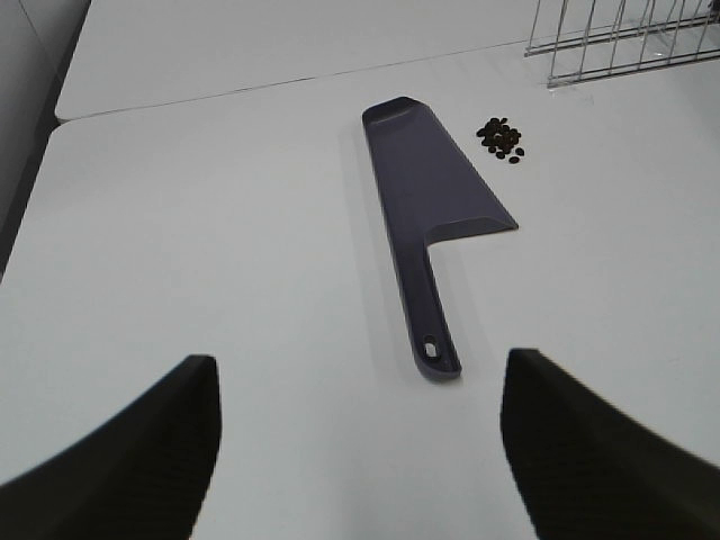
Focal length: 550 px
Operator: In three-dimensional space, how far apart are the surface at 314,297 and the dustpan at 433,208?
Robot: Straight line: 0.140 m.
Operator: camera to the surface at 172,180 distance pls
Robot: Somewhere near 0.575 m.
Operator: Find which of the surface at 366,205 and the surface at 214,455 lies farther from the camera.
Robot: The farther one is the surface at 366,205.
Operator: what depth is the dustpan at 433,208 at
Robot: Roughly 0.512 m from the viewpoint.
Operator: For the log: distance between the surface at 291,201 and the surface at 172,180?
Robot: approx 0.133 m
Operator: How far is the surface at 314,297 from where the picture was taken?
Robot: It's roughly 0.464 m from the lens.
